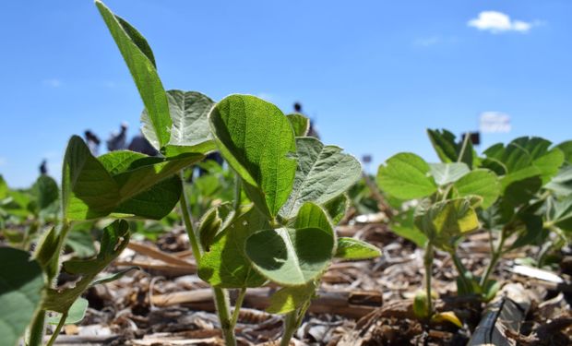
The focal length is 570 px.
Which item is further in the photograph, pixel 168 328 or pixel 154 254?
pixel 154 254

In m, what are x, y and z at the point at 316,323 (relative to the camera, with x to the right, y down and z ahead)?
(0.07, 0.34, 1.30)

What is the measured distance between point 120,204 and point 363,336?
0.69 m

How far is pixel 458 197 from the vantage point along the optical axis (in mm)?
910

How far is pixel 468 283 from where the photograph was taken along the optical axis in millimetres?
1255

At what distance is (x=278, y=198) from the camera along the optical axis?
0.57 m

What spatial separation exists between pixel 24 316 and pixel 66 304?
241mm

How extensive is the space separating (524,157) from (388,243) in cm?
167

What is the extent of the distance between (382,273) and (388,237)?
0.83 m

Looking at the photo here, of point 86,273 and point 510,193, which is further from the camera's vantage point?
point 510,193

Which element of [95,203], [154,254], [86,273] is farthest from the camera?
[154,254]

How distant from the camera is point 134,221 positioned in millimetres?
2611

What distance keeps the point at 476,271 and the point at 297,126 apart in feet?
5.14

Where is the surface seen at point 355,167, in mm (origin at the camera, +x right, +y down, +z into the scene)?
(76, -6, 625)

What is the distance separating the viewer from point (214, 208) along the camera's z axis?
64cm

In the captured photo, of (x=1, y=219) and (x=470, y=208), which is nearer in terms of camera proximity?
(x=470, y=208)

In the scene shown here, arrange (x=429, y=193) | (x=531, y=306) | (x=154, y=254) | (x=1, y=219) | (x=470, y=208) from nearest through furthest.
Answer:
1. (x=470, y=208)
2. (x=429, y=193)
3. (x=531, y=306)
4. (x=154, y=254)
5. (x=1, y=219)

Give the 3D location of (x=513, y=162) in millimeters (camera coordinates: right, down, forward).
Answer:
(491, -22, 1238)

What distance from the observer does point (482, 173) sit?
3.40ft

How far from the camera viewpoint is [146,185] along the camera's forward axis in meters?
0.54

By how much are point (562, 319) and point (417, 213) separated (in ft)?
1.24

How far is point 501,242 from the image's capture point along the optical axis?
50.4 inches

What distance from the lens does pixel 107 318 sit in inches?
60.3
